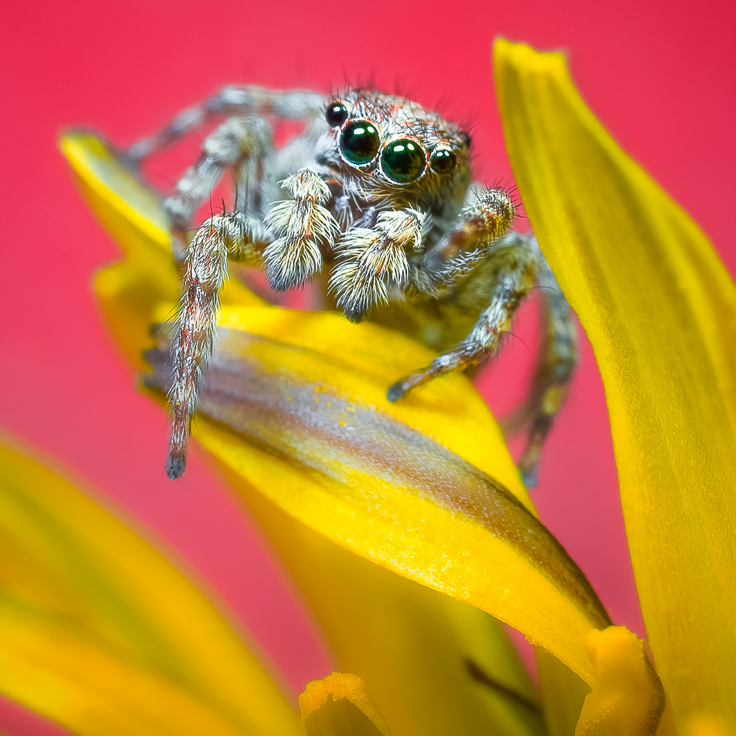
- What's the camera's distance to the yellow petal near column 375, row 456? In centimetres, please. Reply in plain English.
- That's 2.1cm.
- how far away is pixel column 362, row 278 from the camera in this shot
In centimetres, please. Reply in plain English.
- Estimated at 2.3cm.
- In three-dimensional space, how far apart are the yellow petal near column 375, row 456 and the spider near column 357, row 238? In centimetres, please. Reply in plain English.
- 0.5cm or so.
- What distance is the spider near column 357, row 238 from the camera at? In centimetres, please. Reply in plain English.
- 2.4cm from the camera.
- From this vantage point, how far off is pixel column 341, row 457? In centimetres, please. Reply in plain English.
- That's 2.1cm.
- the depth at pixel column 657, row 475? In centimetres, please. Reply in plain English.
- Depth: 2.0cm.
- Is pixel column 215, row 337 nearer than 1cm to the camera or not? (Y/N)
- N
